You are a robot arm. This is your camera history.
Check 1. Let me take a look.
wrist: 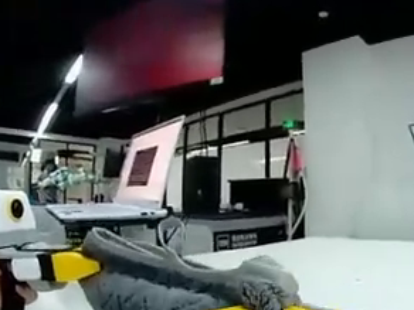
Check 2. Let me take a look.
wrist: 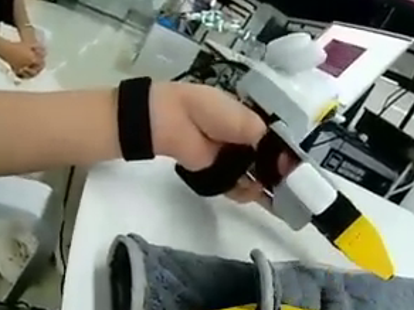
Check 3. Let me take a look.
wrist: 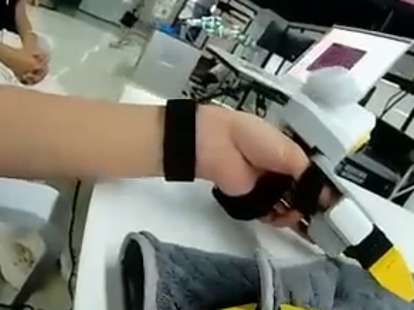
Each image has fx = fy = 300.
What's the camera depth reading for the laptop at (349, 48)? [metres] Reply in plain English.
That's 0.66 metres.
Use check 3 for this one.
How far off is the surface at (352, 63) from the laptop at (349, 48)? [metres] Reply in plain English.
Around 0.07 metres.
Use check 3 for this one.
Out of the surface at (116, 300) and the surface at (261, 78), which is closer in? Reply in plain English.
I'd say the surface at (116, 300).
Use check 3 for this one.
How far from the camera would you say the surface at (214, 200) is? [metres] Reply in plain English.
Depth: 0.29 metres.
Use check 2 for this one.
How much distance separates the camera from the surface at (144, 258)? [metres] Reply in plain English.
0.14 metres from the camera.
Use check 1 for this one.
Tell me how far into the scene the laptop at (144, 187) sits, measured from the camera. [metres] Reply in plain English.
It's 0.80 metres away.
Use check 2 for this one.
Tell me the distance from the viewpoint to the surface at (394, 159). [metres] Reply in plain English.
About 2.40 metres.
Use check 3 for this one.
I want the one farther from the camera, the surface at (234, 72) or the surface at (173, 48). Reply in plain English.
That's the surface at (173, 48).
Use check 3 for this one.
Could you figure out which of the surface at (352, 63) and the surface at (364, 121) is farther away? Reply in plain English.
I'd go with the surface at (352, 63).
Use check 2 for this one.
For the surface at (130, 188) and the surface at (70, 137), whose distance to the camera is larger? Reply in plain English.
I think the surface at (130, 188).
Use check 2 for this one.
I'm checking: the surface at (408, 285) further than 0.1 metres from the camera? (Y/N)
Y.
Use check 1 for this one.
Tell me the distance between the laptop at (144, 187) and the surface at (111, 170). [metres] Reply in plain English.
2.58 metres or so.
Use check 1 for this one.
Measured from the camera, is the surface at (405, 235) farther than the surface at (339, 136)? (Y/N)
N.
